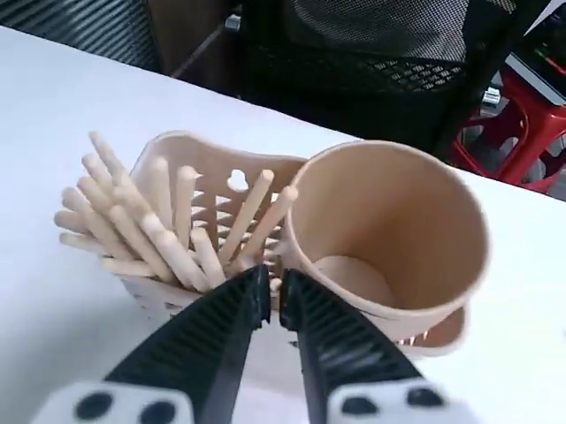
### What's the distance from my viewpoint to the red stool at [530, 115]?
122.6 cm or so.

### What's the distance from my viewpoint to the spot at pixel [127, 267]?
15.7 cm or so.

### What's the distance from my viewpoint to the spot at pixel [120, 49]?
115.0 cm or so.

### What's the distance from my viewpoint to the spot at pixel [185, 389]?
8.1 cm or so.

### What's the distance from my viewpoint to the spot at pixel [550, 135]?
121.2 cm or so.

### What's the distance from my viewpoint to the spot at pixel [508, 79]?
127.7 cm or so.

